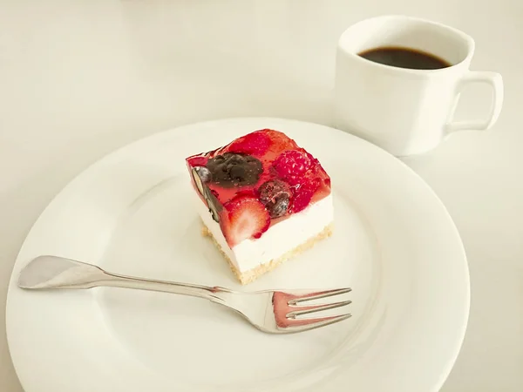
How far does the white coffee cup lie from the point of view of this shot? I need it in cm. Roughly 35.0 centimeters.
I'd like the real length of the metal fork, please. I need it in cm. It measures roughly 14.4 centimeters.
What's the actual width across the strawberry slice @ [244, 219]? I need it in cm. 2.0 centimeters
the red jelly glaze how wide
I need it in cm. That'd be about 5.0 centimeters.
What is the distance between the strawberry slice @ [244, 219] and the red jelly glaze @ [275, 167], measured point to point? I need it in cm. Best guess: 3.0 centimeters.
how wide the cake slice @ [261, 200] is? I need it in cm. Around 6.0 centimeters across.
